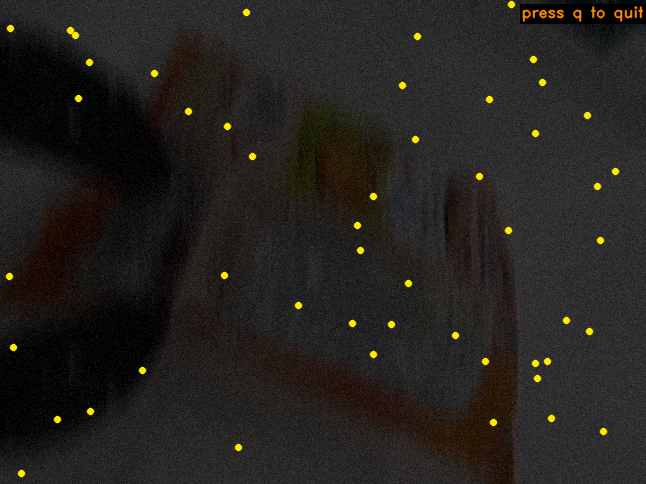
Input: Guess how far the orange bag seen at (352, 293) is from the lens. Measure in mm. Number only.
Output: 185
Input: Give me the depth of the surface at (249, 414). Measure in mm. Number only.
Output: 207
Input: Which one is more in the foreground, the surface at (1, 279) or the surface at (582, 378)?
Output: surface at (1, 279)
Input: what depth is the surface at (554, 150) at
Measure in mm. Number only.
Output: 417
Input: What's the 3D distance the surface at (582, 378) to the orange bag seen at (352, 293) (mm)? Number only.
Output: 231
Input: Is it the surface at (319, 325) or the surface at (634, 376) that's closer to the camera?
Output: surface at (319, 325)
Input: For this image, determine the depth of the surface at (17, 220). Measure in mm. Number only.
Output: 192
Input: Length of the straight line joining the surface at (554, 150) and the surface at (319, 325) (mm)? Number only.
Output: 346
